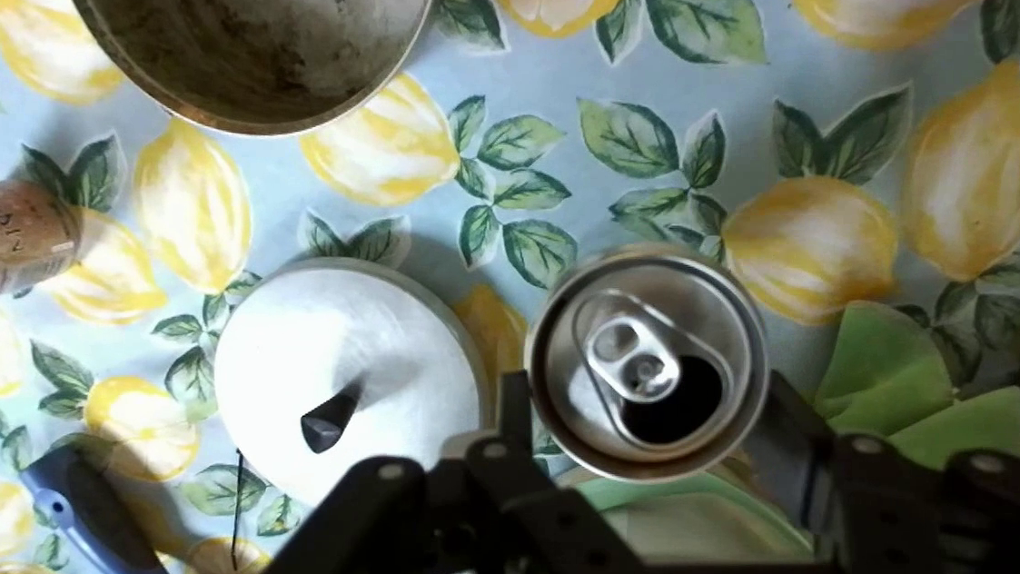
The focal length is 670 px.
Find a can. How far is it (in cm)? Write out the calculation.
Pixel: (645, 343)
Endpoints: (618, 249), (675, 476)
Size in the image = √((675 - 618)² + (476 - 249)²) = 234 px
Actual size ≈ 5.6 cm
Distance from the camera = focal length × actual size / size in the image = 670 × 5.6 / 234 = 16.0 cm
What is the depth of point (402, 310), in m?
0.338
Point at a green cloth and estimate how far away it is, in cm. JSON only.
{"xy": [886, 389], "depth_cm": 31.0}
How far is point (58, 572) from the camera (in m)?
0.467
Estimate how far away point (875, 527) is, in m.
0.093
